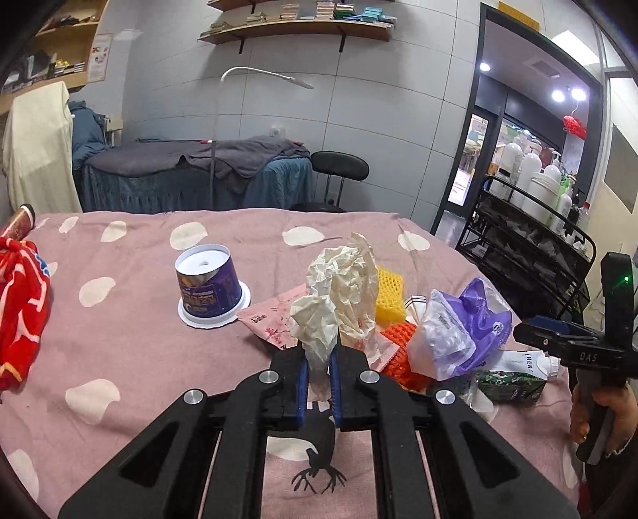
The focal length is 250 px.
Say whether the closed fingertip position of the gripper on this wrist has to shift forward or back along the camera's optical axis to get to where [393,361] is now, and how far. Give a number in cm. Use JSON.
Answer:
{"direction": "forward", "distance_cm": 9.1}

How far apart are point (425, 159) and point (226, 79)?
138.5 centimetres

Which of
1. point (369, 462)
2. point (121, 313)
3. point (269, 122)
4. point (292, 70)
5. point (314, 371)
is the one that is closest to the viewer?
point (314, 371)

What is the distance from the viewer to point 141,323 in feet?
0.737

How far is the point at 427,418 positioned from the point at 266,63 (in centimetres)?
169.2

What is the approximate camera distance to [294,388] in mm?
76

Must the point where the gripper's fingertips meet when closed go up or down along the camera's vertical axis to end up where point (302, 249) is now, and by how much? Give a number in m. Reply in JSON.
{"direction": "up", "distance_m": 0.062}

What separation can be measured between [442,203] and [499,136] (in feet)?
11.610

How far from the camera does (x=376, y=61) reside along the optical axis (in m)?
0.930

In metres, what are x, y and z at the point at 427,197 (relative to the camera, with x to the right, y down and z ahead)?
(0.599, -0.391, 1.233)

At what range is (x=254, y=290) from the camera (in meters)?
0.291

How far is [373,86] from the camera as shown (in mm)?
1019

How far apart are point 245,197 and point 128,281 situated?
2.067 feet

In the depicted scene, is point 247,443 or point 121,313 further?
point 121,313

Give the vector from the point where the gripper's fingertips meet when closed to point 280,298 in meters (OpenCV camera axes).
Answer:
(-0.043, -0.002, 0.135)

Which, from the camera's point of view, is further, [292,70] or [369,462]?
[292,70]

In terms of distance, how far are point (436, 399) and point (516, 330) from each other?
179 millimetres

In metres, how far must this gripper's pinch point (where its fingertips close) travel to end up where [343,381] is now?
0.053

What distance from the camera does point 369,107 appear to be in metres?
1.089

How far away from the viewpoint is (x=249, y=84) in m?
1.187

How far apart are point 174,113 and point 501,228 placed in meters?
2.245

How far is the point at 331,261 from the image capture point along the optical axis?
0.423 feet

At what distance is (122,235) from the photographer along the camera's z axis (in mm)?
363

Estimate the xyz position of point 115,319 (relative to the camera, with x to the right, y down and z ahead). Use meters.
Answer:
(-0.253, 0.064, 0.218)

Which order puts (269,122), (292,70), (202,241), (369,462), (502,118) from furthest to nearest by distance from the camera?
(502,118)
(269,122)
(292,70)
(202,241)
(369,462)

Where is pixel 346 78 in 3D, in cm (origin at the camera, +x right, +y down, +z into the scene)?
(14.2, -102.7, 103.6)

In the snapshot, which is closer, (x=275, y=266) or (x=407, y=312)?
(x=407, y=312)
